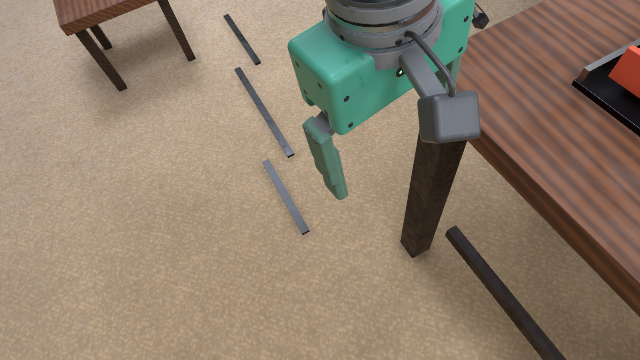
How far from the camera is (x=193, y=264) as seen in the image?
1372 mm

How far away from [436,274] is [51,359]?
1273 mm

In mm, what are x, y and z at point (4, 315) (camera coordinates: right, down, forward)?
(-1096, 471, 1351)

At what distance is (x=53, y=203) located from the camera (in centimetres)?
157.9

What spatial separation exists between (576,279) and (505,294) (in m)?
0.382

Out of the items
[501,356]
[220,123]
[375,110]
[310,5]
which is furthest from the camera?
[310,5]

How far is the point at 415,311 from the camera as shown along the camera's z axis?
3.963 feet

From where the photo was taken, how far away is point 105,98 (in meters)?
1.871

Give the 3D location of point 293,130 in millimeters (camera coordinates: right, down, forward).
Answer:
(-112, -209, 1639)

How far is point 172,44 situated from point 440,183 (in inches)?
66.82

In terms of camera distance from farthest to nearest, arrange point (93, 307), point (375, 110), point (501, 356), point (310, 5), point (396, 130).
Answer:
point (310, 5), point (396, 130), point (93, 307), point (501, 356), point (375, 110)

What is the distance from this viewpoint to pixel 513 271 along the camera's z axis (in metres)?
1.238

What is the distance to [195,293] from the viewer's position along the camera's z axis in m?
1.316

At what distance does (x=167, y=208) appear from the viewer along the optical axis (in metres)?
1.506

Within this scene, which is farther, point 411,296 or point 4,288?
point 4,288

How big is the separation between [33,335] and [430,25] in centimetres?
161.0

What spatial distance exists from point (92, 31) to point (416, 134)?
5.541 ft

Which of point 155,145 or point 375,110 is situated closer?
point 375,110

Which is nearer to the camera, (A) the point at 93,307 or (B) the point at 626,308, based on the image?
(B) the point at 626,308

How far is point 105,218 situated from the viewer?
1.513 metres

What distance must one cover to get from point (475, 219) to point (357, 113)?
122.8 centimetres

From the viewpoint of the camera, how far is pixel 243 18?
2079 millimetres

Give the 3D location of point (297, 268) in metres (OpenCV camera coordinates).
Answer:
(-0.077, 0.301, 1.322)
